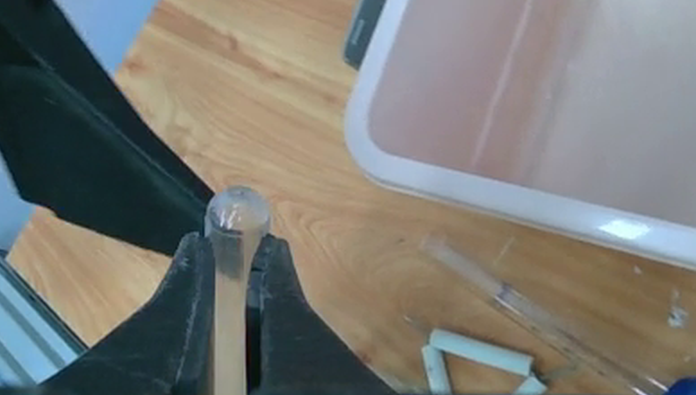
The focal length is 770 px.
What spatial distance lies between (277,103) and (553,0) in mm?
205

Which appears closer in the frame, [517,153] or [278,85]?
[517,153]

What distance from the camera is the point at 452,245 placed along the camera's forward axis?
0.461 meters

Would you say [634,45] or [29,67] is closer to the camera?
[29,67]

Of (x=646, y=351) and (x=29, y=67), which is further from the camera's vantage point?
(x=646, y=351)

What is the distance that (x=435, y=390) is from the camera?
432mm

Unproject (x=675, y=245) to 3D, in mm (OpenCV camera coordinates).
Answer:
(107, 15, 265)

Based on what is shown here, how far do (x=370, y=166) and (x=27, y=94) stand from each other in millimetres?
177

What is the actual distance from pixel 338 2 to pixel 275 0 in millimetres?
60

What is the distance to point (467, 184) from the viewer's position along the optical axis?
30.6cm

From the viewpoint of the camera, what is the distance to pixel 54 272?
24.39 inches

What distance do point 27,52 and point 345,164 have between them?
356mm

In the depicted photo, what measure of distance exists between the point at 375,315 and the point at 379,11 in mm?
186

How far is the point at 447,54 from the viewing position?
1.243 feet

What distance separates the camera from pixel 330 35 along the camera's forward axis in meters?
0.553

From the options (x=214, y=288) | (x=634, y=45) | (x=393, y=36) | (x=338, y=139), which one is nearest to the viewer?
(x=214, y=288)

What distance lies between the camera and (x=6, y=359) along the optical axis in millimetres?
610

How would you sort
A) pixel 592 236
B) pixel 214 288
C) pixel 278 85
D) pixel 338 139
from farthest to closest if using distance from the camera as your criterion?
pixel 278 85 > pixel 338 139 > pixel 592 236 > pixel 214 288

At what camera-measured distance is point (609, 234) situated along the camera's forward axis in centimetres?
27.6

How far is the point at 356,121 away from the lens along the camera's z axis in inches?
13.33

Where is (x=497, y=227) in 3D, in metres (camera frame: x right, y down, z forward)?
(0.084, 0.016, 0.452)

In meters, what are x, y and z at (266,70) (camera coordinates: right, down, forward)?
(-0.062, -0.095, 0.574)

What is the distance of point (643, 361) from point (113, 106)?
31.3cm
